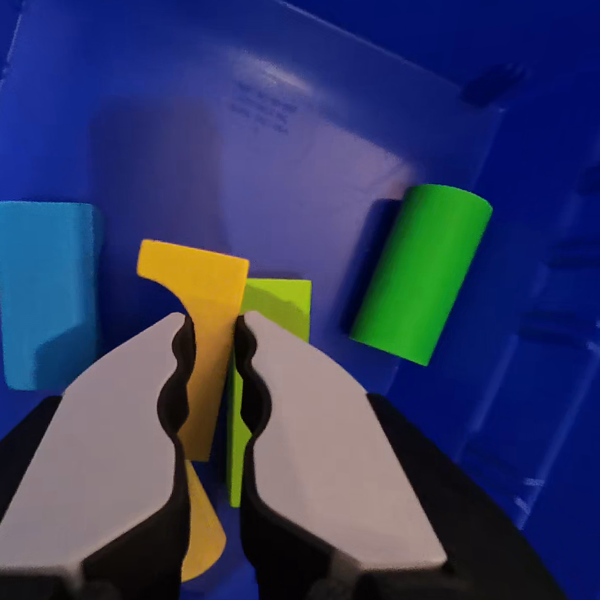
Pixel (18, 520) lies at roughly 6 centimetres from the camera.
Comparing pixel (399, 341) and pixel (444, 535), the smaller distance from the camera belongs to pixel (444, 535).
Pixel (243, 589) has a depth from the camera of 19 centimetres.
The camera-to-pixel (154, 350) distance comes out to 11 centimetres.
